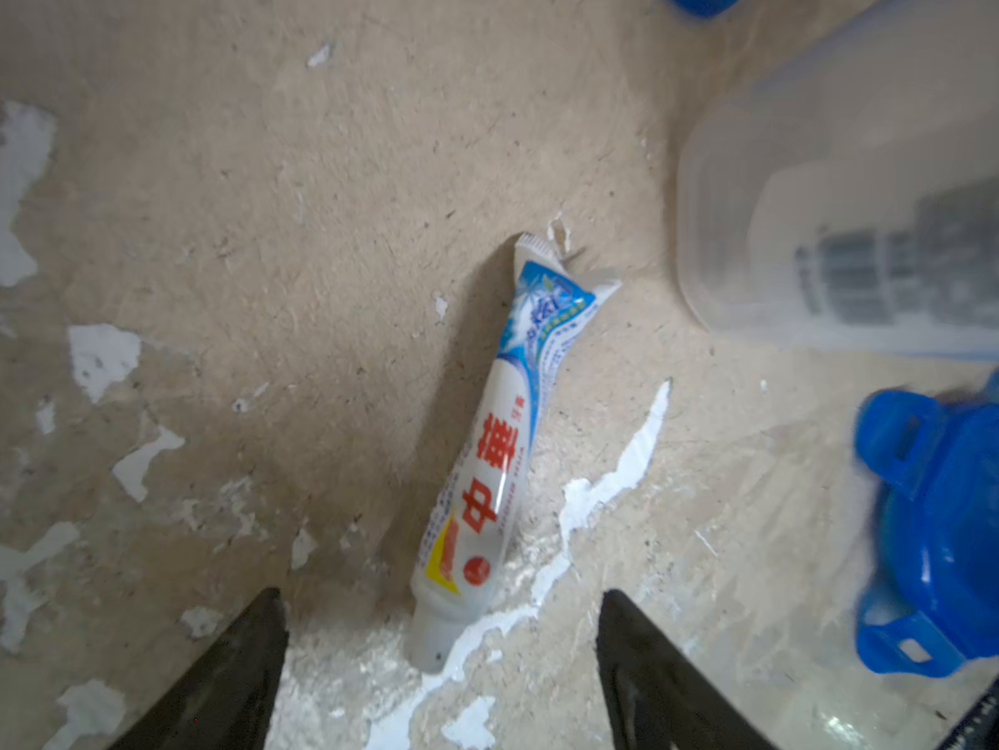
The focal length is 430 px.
<question>Is the small toothpaste tube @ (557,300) to the gripper's left or to its right?
A: left
B: right</question>
<answer>B</answer>
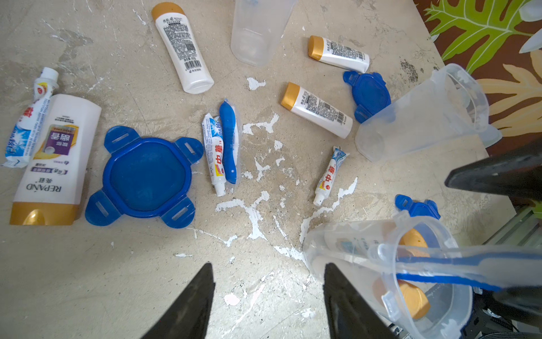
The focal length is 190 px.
<question>Is the blue lid @ (147,172) to the gripper's left or to its right?
A: left
B: right</question>
<answer>A</answer>
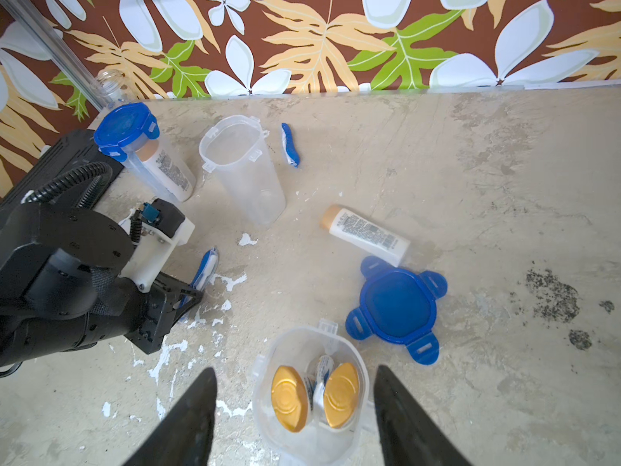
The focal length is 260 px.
<question>Is the blue four-tab lid @ (130,122) to the gripper's left or to its right?
A: left
B: right</question>
<answer>A</answer>
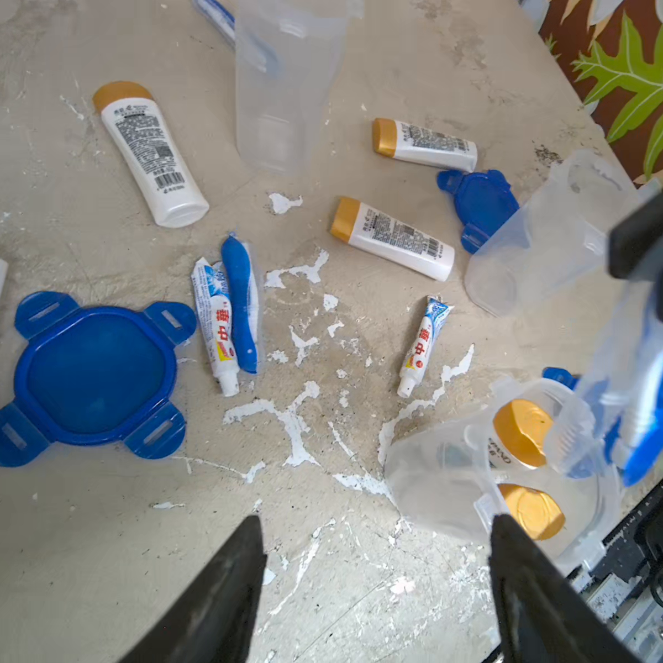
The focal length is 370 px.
<question>Is the blue lid @ (483,196) to the gripper's left or to its right?
A: left
B: right</question>
<answer>B</answer>
